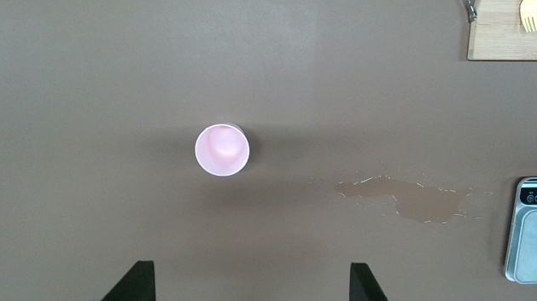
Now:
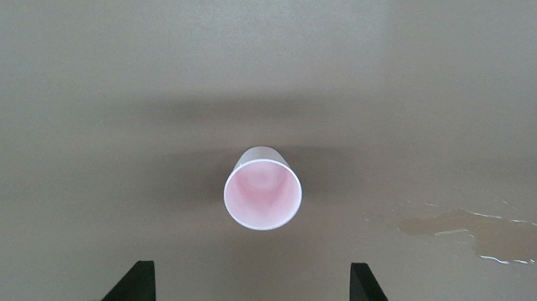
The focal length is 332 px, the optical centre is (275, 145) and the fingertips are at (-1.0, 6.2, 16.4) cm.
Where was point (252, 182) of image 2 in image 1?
[217, 144]
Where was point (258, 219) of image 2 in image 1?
[219, 169]
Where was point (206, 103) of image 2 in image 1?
[188, 91]
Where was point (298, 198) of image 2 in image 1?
[245, 152]
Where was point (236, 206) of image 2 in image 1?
[204, 159]
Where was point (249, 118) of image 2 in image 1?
[219, 103]
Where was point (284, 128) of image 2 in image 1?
[244, 110]
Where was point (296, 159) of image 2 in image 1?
[253, 133]
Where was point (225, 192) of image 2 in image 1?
[196, 147]
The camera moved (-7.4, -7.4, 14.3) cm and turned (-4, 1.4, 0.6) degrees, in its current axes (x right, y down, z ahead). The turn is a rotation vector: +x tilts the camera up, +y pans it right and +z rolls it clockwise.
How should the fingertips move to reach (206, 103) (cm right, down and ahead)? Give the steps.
Match in image 1: (188, 91)
Lens distortion: small
Without the rotation = (188, 91) rotated by (4, -1.4, -0.6) degrees = (177, 67)
Shift in y = 67 − 103 = -36 px
Pixels from centre = 67 − 145 = -78 px
Depth = (focal length × move down − pixels from centre × move ahead) / shift = (332 × (-7.4) − (-78) × 14.3) / (-36) = (-2456.8 − (-1115.4)) / (-36) = -1341.4 / (-36) = 37.3 cm
Right of the camera = (x − centre x) × depth / focal length = (206 − 275) × 37.3 / 332 = -7.8 cm
Down from the camera = (y − centre y) × depth / focal length = (103 − 145) × 37.3 / 332 = -4.7 cm
From the fingertips = (right, down, depth) − fingertips = (-7.8, -4.7, 37.3) − (-1.0, 6.2, 16.4) = (-6.8, -10.9, 20.9) cm
Between the fingers? no
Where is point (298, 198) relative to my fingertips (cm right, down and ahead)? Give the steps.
Match in image 1: (245, 152)
Lens distortion: small
Without the rotation = (245, 152) rotated by (4, -1.4, -0.6) degrees = (237, 129)
Shift in y = 129 − 198 = -69 px
Pixels from centre = 129 − 145 = -16 px
Depth = (focal length × move down − pixels from centre × move ahead) / shift = (332 × (-7.4) − (-16) × 14.3) / (-69) = (-2456.8 − (-228.8)) / (-69) = -2228 / (-69) = 32.3 cm
Right of the camera = (x − centre x) × depth / focal length = (298 − 275) × 32.3 / 332 = 2.2 cm
Down from the camera = (y − centre y) × depth / focal length = (198 − 145) × 32.3 / 332 = 5.2 cm
From the fingertips = (right, down, depth) − fingertips = (2.2, 5.2, 32.3) − (-1.0, 6.2, 16.4) = (3.2, -1.0, 15.9) cm
Between the fingers? no
